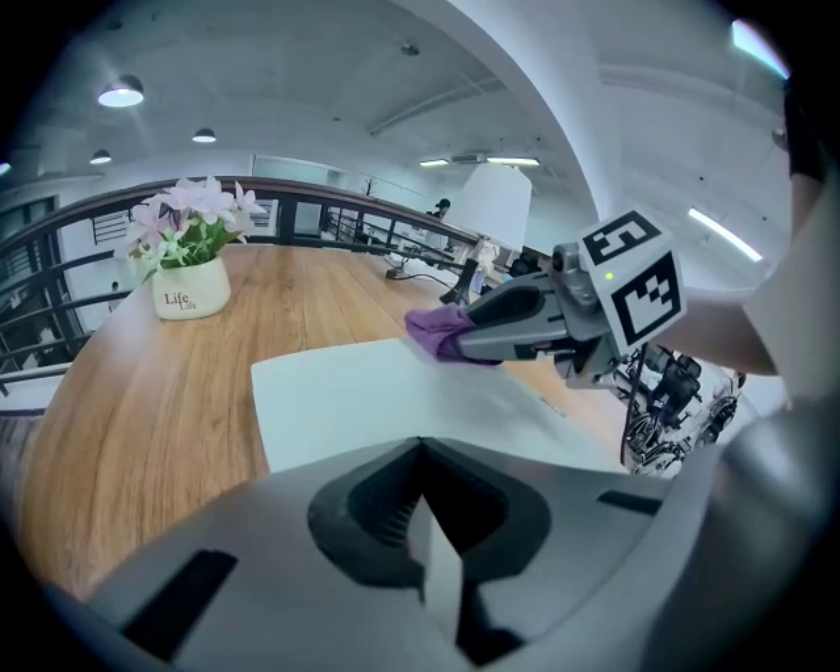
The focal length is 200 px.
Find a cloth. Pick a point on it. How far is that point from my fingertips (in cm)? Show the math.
Where the fingertips would meet: pixel (432, 429), depth ≈ 11.0 cm
Cloth: pixel (433, 327), depth ≈ 19.4 cm
Forward = object depth - fingertip depth = 19.4 - 11.0 = 8.4 cm
Right of the fingertips ≈ 0.7 cm
Down from the fingertips ≈ -6.4 cm
Distance = sqrt(forward^2 + right^2 + down^2) = sqrt(8.4^2 + 0.7^2 + (-6.4)^2) = 10.6 cm
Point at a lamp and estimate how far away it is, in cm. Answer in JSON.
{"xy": [491, 206], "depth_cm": 37.5}
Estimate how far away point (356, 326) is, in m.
0.319
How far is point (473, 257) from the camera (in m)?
0.513
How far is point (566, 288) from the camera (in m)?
0.146
